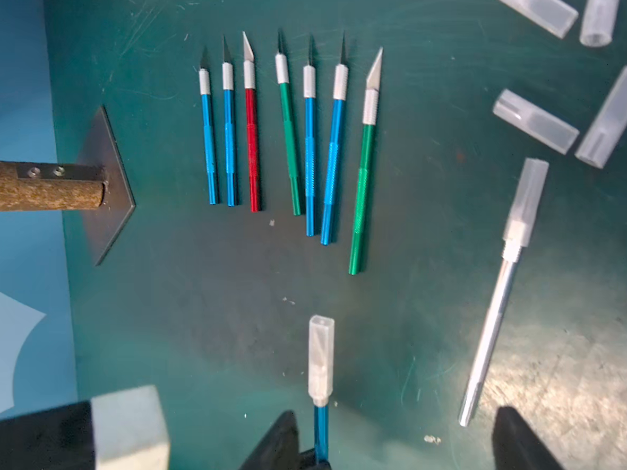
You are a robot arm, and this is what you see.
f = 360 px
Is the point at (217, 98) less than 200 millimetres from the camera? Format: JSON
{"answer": false}
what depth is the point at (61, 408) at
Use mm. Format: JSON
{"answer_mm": 134}
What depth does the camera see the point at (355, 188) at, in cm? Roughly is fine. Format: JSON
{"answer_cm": 24}
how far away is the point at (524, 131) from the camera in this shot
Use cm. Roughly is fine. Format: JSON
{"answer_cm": 16}
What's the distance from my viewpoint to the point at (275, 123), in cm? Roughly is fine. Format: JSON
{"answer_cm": 29}
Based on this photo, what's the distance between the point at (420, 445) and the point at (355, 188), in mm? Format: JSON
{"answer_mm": 161}
